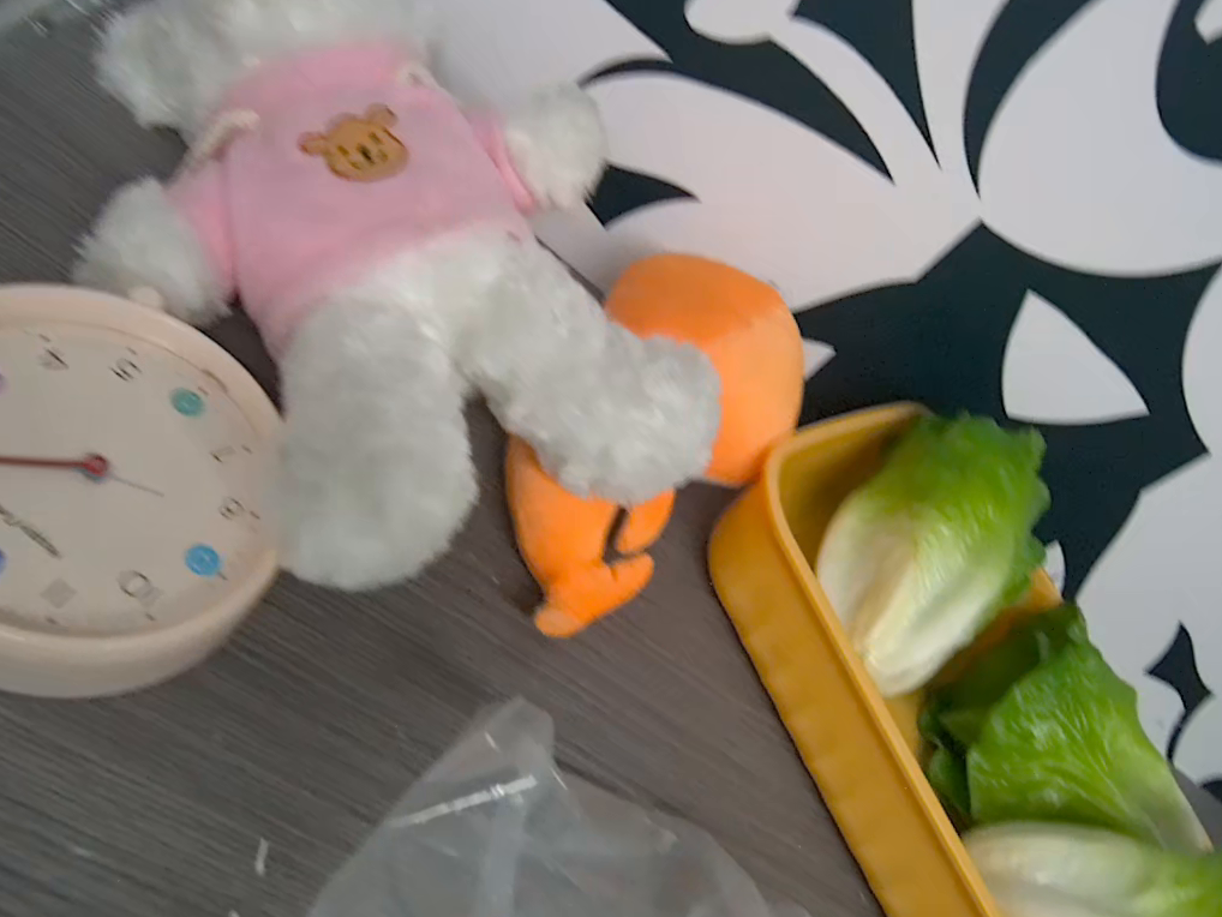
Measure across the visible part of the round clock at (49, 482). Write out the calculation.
True size ≈ 12.1 cm
Endpoints: (46, 694), (53, 286)
Size in the image = √((53 - 46)² + (694 - 286)²) = 408 px
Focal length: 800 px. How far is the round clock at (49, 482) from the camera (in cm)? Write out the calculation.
Distance from the camera = focal length · true size / size in the image = 800 · 12.1 / 408 = 23.7 cm
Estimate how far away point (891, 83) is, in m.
0.413
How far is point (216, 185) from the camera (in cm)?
29.4
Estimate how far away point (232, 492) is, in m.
0.268
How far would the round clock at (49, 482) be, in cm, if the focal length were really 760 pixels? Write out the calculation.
Distance from the camera = focal length · true size / size in the image = 760 · 12.1 / 408 = 22.5 cm
